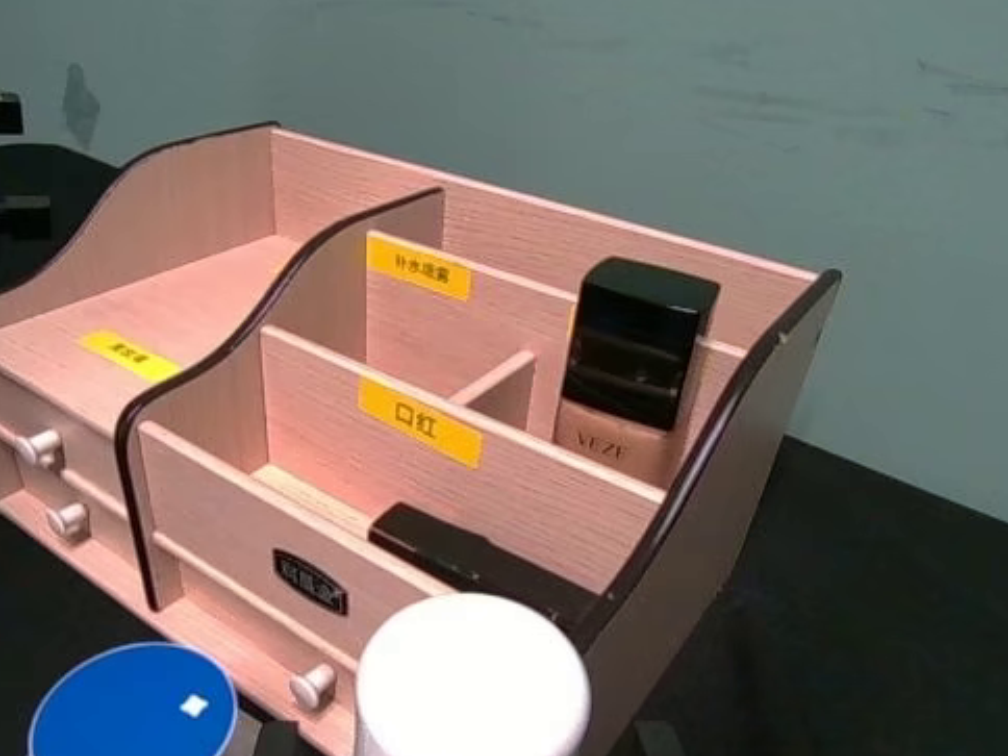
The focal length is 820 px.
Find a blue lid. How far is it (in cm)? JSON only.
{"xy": [134, 721], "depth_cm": 21.7}
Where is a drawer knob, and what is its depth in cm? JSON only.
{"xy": [315, 686], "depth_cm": 26.9}
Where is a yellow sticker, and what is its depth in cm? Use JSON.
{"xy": [394, 409], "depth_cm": 27.1}
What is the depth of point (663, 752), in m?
0.151
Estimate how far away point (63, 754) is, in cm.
20.8
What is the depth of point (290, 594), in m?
0.256
